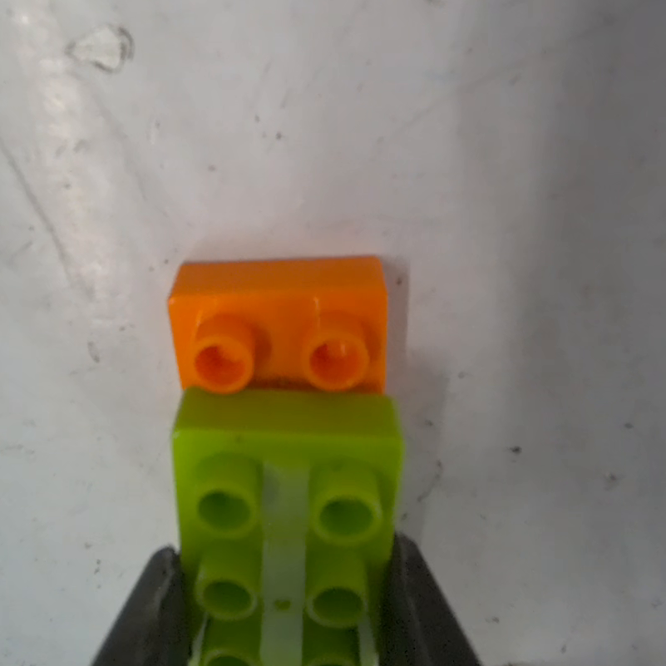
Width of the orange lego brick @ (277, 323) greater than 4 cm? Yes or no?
no
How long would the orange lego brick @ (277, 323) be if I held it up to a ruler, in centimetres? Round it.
approximately 3 cm
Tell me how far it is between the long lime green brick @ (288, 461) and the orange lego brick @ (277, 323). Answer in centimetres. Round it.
approximately 2 cm
